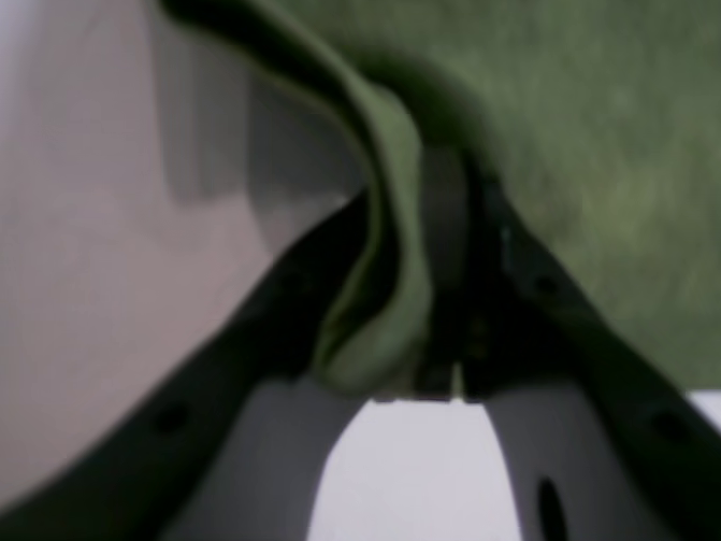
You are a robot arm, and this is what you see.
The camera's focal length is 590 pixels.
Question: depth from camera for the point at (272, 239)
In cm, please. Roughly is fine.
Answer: 12 cm or so.

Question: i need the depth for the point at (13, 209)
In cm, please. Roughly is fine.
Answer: Close to 12 cm.

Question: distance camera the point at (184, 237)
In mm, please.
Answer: Somewhere near 118 mm.

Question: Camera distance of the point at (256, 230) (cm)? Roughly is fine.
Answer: Maybe 12 cm.

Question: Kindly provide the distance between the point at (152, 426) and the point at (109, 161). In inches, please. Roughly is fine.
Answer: About 3 in apart.

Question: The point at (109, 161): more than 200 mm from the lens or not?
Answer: No.

